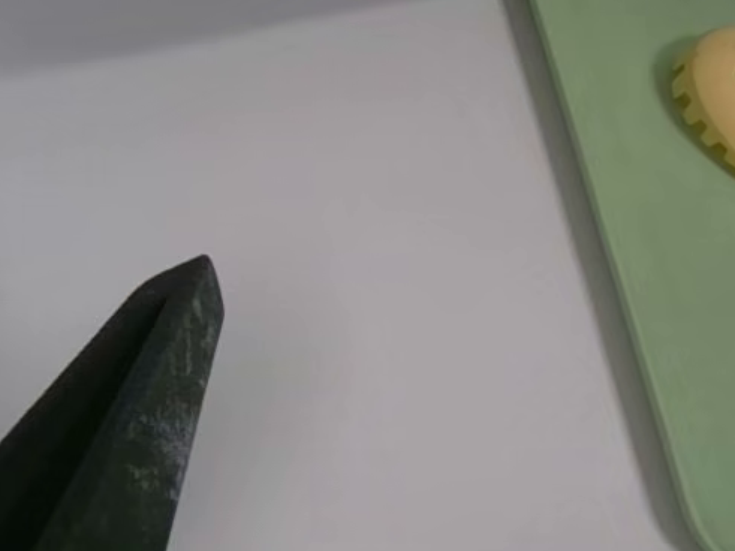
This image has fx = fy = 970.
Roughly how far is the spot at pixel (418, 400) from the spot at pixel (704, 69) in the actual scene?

About 14.3 centimetres

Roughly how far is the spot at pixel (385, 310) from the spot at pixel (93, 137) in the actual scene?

About 11.0 centimetres

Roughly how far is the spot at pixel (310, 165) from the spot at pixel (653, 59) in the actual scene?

About 12.5 centimetres

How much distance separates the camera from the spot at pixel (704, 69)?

About 31.0 centimetres

